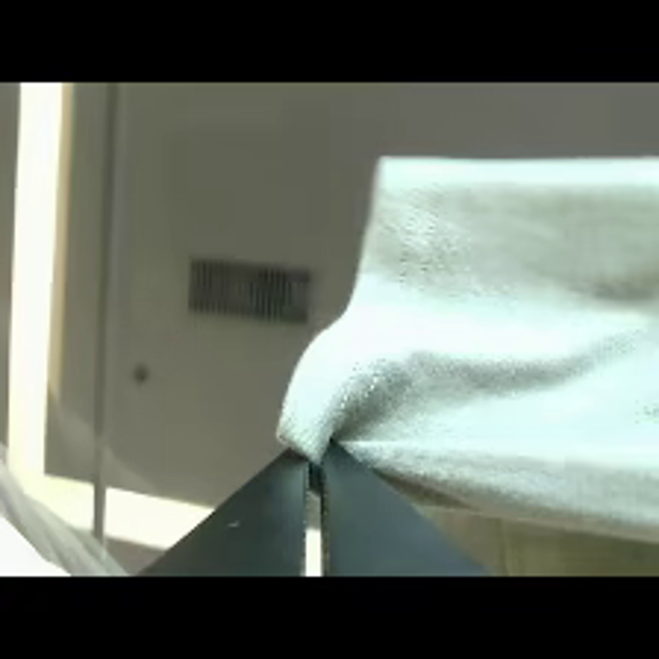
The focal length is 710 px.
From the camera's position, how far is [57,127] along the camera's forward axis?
1.008ft

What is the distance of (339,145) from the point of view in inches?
9.99

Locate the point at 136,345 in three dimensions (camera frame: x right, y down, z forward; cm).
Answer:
(-7.2, 0.2, 29.7)

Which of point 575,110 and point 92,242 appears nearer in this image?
point 575,110

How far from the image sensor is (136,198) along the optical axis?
0.29 metres

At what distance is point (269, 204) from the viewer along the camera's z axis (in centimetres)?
26.7

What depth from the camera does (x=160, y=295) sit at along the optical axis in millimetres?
290

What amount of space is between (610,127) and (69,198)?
0.710ft

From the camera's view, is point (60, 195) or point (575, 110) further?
point (60, 195)

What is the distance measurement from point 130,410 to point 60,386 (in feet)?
0.13

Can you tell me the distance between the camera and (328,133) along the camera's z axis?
0.26 m

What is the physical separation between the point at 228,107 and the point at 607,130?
13.7cm

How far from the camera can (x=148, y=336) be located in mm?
294

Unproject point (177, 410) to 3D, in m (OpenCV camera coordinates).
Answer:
(-0.053, 0.029, 0.291)

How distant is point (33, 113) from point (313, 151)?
13.8cm

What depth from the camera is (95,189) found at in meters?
0.30

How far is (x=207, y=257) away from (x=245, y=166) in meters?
0.04

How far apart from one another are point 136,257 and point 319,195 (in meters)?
0.09

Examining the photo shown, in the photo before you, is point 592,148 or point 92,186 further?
point 92,186

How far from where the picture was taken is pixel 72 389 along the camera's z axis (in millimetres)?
314

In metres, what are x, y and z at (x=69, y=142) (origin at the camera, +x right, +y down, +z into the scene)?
(-0.103, -0.086, 0.305)
